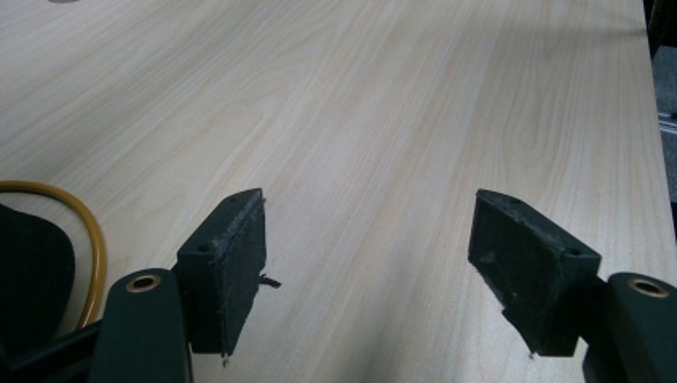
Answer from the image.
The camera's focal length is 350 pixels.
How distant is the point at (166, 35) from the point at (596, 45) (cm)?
Roughly 34.7 cm.
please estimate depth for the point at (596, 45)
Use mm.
Close to 265 mm.
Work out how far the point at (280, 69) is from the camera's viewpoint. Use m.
It's 0.259 m away.
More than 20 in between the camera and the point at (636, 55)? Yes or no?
No.
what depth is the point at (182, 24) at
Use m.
It's roughly 0.305 m from the lens.
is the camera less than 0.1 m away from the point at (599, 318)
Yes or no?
Yes.
